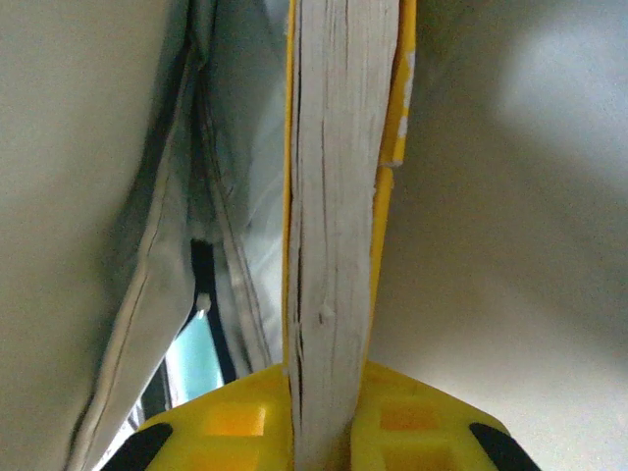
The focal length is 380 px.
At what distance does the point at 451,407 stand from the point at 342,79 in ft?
0.195

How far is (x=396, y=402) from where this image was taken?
0.234 ft

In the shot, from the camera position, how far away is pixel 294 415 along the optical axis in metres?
0.064

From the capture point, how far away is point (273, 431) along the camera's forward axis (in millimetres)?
63

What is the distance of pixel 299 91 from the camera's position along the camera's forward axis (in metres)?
0.060

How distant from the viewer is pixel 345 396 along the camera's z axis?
6.5cm

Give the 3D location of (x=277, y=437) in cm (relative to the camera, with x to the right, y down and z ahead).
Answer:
(-0.6, 3.3, 6.1)

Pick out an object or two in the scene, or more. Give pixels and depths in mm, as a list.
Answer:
- yellow book (339, 196): 64 mm

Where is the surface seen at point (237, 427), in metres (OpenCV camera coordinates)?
(-0.015, 0.037, 0.073)

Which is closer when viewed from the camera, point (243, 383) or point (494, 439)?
point (494, 439)

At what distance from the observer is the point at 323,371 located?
6.5 centimetres

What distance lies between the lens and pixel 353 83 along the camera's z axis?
6.2cm

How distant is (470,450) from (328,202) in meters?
0.043

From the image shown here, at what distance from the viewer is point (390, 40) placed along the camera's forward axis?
62mm

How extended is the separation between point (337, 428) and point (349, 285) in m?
0.024
